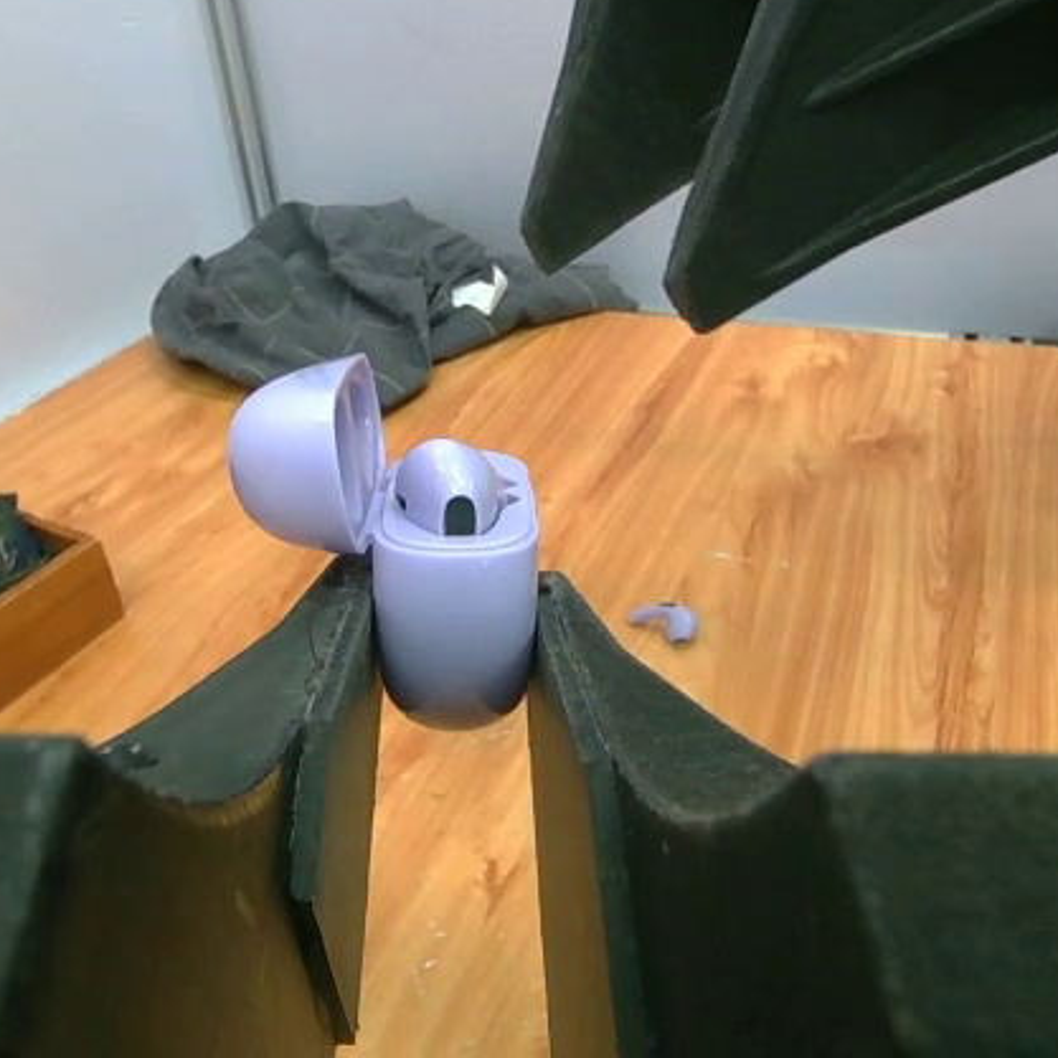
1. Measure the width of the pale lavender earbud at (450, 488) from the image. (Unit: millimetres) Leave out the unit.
13
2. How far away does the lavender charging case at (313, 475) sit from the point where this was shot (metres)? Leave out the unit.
0.112
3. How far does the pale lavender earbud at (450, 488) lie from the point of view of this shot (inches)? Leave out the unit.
4.5
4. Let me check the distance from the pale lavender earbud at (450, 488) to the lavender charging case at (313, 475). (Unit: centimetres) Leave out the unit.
1.6
